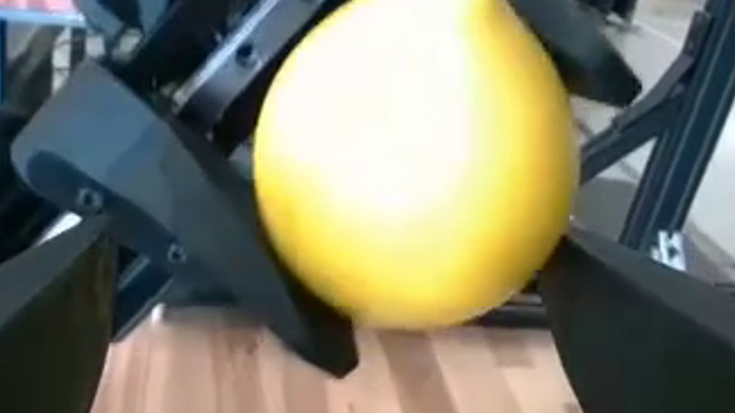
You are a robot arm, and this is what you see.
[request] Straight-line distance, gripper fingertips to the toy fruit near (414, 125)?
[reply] Approximately 3 cm.
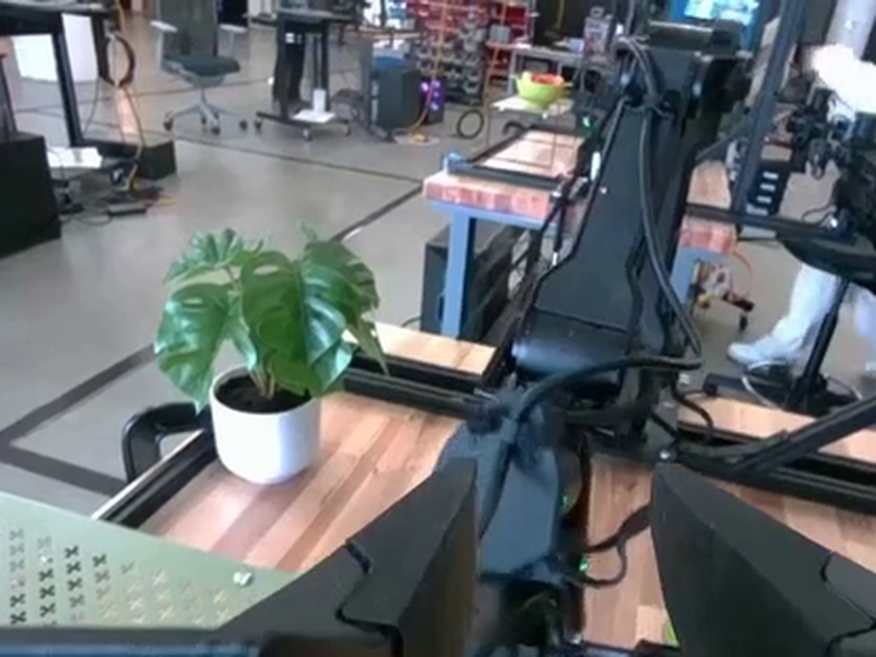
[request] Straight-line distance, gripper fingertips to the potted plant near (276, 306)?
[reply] Approximately 44 cm.
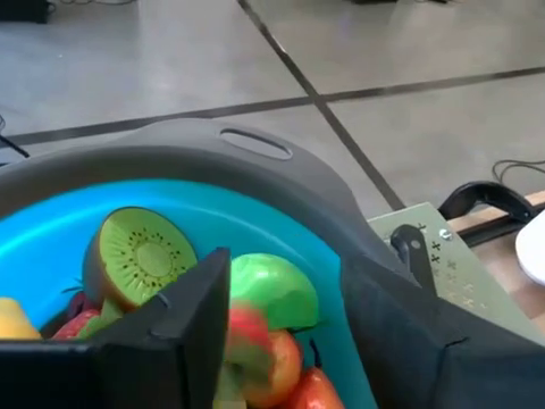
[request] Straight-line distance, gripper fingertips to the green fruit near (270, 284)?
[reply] Approximately 3 cm.
